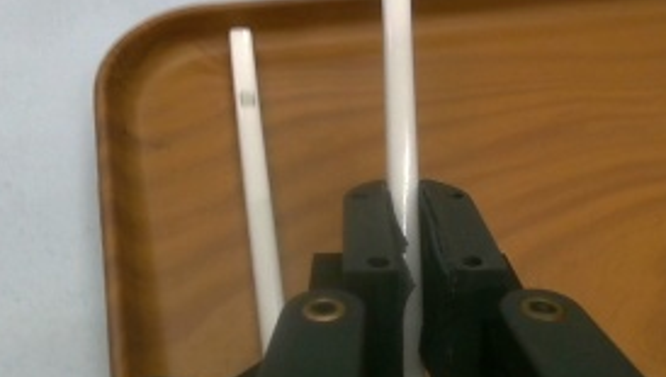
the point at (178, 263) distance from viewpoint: 0.132 meters
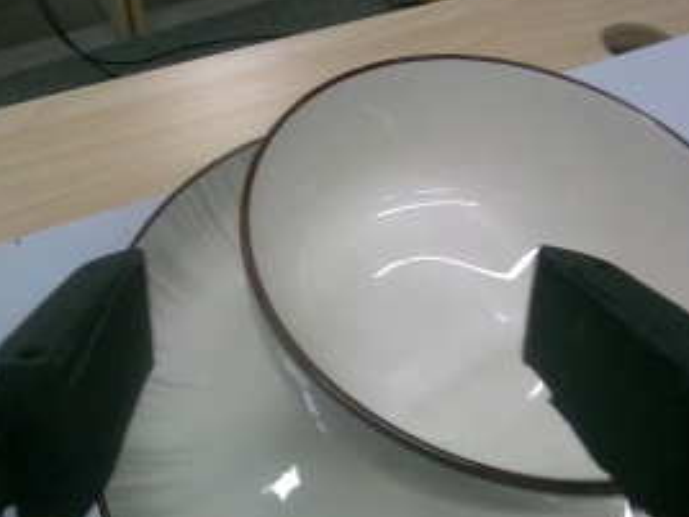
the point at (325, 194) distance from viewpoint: 0.152 meters
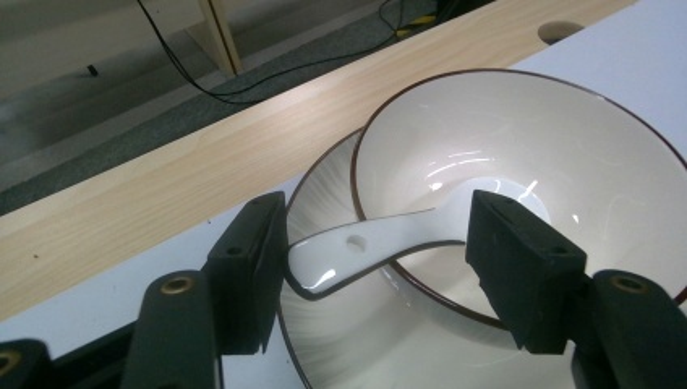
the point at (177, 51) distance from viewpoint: 1.517 meters
